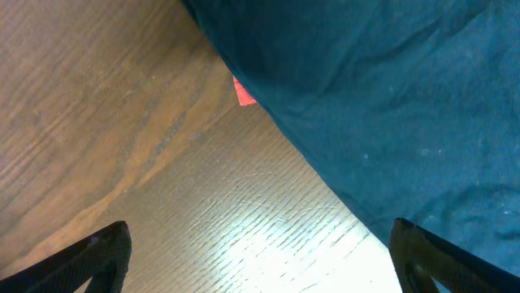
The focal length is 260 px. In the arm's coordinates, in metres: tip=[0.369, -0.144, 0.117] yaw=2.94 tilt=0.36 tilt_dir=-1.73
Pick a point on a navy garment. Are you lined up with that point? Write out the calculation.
Navy garment: at (390, 97)
Where the gripper would land: (260, 177)
Offset right in the picture ≈ 0.101 m
Offset up in the picture ≈ 0.065 m
Picture right, in the arm's axes = (cos(yaw), sin(yaw)) = (cos(2.94), sin(2.94)) = (-0.980, 0.200)
Picture up, in the arm's axes = (-sin(yaw), cos(yaw)) = (-0.200, -0.980)
Move = offset right · picture right + offset up · picture up = 0.101 · (-0.980, 0.200) + 0.065 · (-0.200, -0.980) = (-0.112, -0.044) m
Target = tip + move = (0.369, -0.144) + (-0.112, -0.044) = (0.257, -0.188) m
Length of the move = √((-0.112)² + (-0.044)²) = 0.120 m
Lined up (within 0.02 m)? 0.120 ≥ 0.02, so no
